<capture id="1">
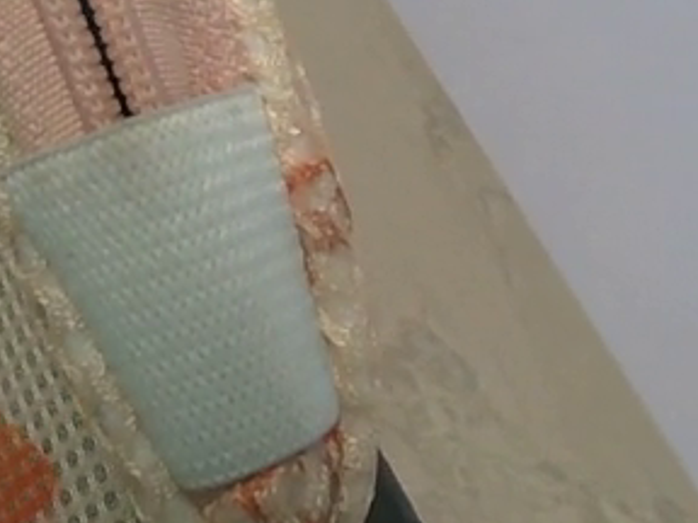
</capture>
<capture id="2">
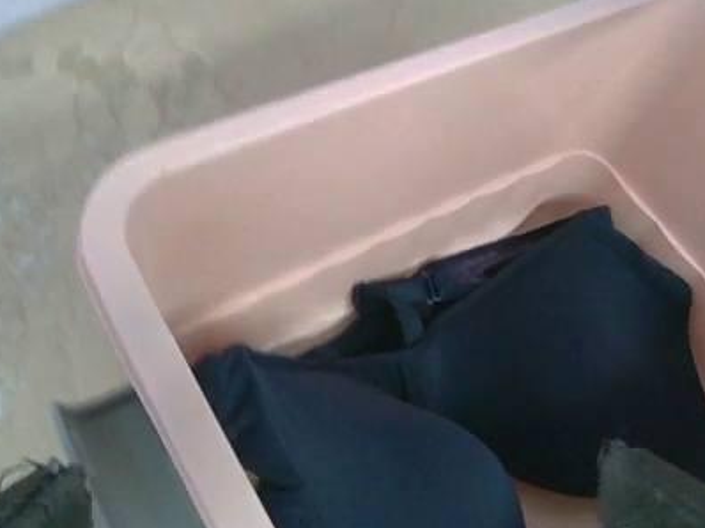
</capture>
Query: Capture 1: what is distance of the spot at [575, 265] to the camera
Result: 646 mm
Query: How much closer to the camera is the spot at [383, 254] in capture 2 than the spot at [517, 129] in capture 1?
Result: 318 mm
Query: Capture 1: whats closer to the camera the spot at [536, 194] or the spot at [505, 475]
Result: the spot at [505, 475]
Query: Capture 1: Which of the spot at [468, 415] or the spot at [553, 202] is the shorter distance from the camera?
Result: the spot at [468, 415]
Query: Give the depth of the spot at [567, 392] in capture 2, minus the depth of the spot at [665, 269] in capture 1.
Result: -287 mm
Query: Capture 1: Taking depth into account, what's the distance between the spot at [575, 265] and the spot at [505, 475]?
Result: 194 mm
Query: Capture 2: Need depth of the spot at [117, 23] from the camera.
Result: 415 mm
